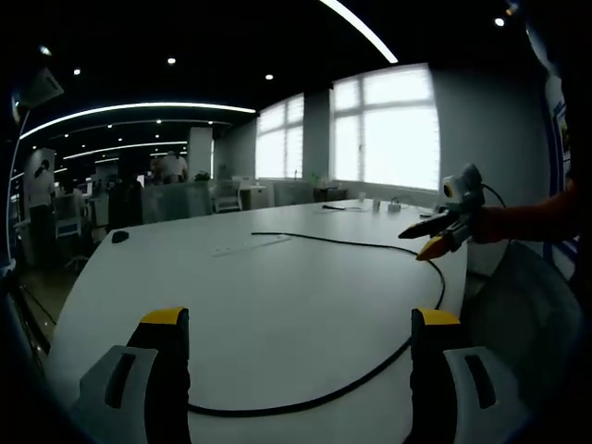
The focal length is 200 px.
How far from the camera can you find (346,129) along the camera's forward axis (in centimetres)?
287.2

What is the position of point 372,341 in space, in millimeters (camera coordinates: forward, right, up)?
(233, 105, -171)

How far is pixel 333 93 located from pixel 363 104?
2.327ft

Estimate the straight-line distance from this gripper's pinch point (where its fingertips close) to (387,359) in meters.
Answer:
0.184

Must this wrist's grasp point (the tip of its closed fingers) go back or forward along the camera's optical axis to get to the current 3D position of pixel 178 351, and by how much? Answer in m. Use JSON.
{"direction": "back", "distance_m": 0.059}

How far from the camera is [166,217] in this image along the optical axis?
0.935m

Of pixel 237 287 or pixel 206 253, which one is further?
pixel 206 253

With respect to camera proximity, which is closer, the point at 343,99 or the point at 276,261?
the point at 276,261

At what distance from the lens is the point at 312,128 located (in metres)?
3.330

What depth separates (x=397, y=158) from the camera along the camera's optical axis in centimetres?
234.0

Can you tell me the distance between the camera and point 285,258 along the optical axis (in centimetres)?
53.0

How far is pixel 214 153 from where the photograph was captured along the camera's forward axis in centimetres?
603.8

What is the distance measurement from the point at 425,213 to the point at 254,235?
4.453 feet

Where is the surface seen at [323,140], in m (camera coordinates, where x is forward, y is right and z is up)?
(3.194, 0.414, 1.463)

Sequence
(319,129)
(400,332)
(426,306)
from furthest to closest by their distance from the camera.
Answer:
(319,129) > (426,306) > (400,332)

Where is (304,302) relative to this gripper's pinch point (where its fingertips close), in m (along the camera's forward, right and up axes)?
(0.224, 0.006, -0.085)

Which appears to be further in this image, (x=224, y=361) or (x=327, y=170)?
(x=327, y=170)

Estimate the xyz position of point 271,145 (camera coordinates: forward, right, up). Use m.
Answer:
(4.369, -0.668, 1.856)

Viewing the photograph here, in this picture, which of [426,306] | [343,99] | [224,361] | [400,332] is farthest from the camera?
[343,99]

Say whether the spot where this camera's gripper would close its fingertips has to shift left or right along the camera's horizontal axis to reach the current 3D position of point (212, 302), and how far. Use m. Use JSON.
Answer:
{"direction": "left", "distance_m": 0.164}

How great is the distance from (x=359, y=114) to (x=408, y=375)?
3218 mm

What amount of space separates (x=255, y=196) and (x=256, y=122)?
8.007 ft

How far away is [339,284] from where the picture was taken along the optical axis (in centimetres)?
40.0

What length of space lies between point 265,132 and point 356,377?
505.6 centimetres

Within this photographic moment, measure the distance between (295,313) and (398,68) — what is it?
3.183 metres

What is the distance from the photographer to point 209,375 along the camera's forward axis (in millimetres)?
165

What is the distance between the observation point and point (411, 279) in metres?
0.400
